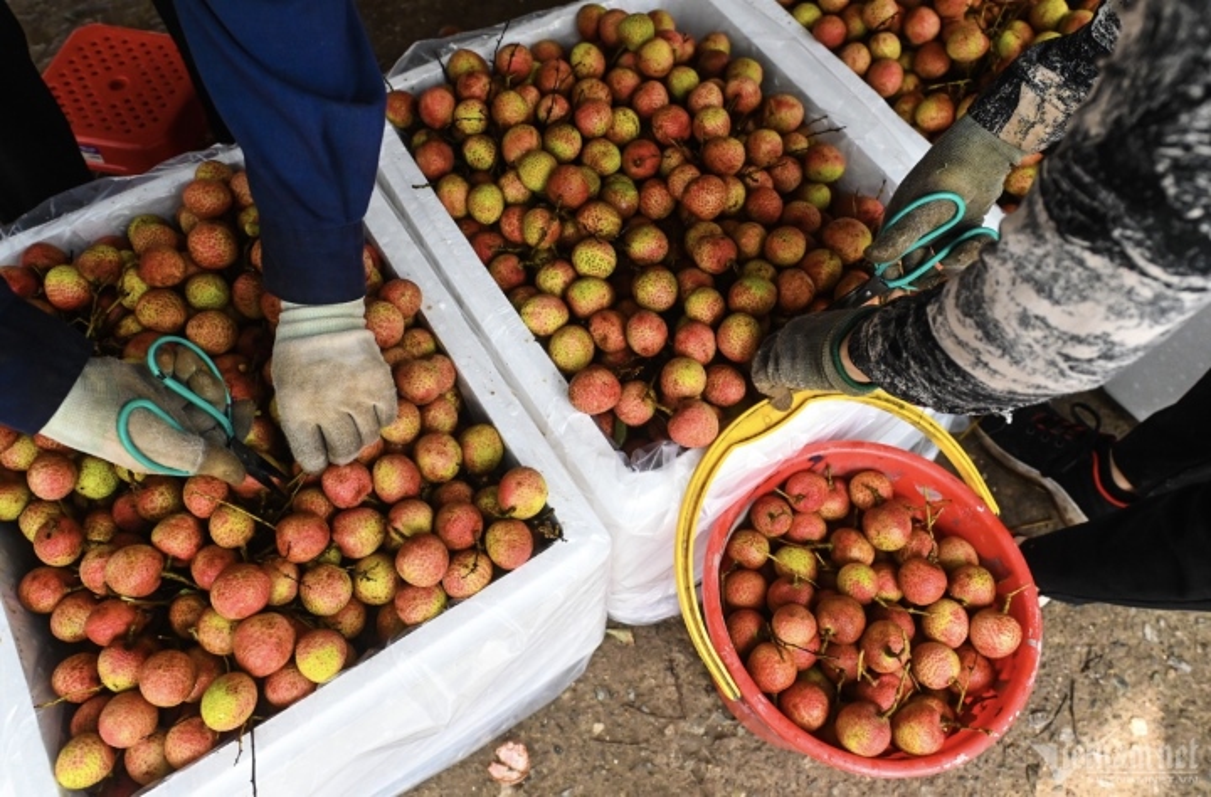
| point (880,32) depth (from camera) (inches) | 40.6 |
| closest to lens, the white work glove at (147,427) or the red bucket | white work glove |
| camera-to-pile of lychee at (861,612) distance (inches) | 33.9 |
